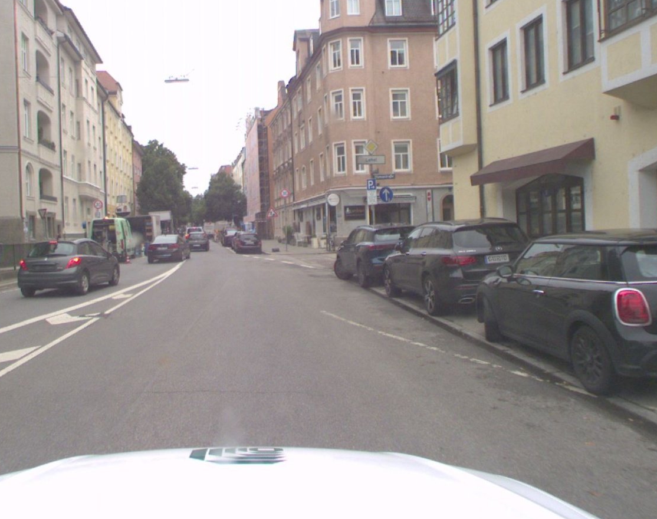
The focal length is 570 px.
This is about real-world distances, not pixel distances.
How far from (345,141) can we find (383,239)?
23.0m

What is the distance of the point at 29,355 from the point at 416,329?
5.57m

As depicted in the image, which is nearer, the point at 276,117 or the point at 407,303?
the point at 407,303

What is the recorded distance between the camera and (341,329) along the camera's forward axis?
9017 mm

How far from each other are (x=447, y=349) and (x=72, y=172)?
140 ft

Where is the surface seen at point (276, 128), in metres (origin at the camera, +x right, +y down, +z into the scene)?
(-6.42, -15.02, 65.53)

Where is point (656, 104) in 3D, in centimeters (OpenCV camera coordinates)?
(644, -315, 1278)

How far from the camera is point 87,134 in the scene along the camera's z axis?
155 ft

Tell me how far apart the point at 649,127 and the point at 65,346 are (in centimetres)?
1230

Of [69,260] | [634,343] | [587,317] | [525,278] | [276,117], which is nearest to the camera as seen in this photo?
[634,343]

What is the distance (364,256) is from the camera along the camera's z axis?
1525 cm

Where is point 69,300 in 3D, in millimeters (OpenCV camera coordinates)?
(-6245, 987, 12888)

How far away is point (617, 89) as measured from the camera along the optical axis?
12868mm

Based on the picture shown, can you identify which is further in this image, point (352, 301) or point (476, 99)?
point (476, 99)

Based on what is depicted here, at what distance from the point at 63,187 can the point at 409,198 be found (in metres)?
25.1

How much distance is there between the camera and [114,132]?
214ft

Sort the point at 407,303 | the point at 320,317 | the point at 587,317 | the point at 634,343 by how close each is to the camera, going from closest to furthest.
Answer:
the point at 634,343
the point at 587,317
the point at 320,317
the point at 407,303

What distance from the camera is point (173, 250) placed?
1124 inches

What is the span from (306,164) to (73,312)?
39069 millimetres

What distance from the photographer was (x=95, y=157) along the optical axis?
5037 cm

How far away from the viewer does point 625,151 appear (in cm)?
1388

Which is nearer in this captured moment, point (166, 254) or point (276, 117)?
point (166, 254)

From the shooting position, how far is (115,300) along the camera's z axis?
1271 centimetres
